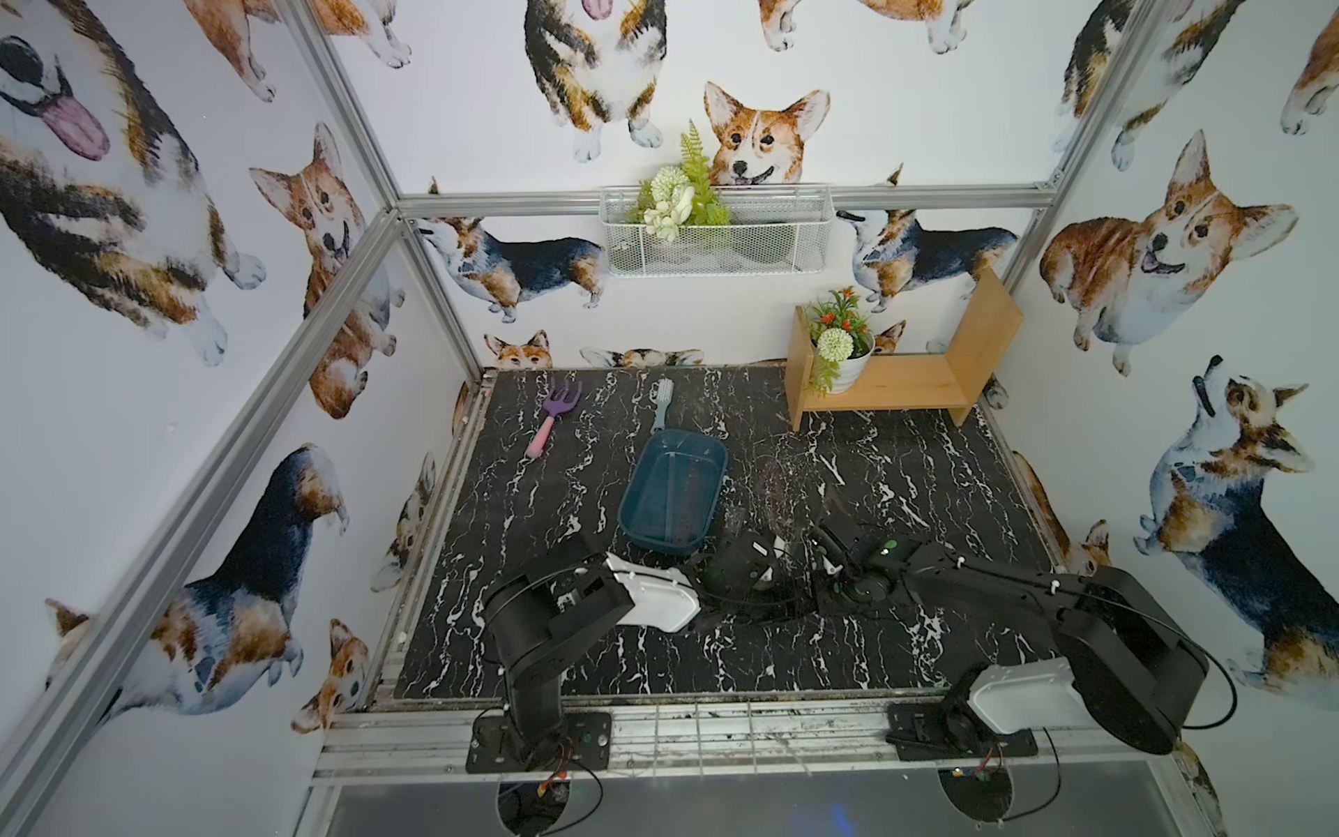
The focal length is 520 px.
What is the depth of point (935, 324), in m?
1.201
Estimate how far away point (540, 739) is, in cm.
63.1
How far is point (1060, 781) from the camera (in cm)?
71.7
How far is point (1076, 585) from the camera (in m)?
0.482
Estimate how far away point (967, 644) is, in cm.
84.4
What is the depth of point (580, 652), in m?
0.494
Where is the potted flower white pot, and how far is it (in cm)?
(842, 336), 96.1 cm
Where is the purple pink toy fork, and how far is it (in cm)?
(556, 405), 117.5 cm
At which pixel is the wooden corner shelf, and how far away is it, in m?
(988, 321), 0.958 m
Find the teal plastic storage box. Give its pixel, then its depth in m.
(674, 486), 1.029 m
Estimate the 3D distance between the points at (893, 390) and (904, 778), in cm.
67.9
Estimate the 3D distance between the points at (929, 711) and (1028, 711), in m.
0.228
